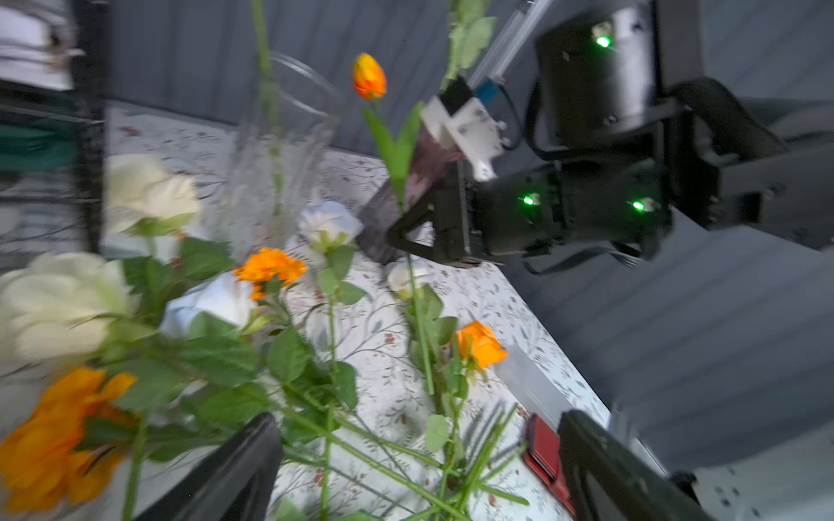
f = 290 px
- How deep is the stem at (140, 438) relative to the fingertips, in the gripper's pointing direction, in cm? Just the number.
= 6
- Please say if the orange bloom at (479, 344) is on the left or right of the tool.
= right
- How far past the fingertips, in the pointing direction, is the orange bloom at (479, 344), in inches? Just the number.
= 10
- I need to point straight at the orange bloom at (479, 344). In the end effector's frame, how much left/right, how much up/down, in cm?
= right by 9; down by 19
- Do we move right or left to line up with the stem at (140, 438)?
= left
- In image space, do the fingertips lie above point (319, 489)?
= yes
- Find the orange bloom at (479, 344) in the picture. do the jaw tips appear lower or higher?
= lower
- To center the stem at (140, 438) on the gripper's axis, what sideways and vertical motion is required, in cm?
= left by 18; down by 9
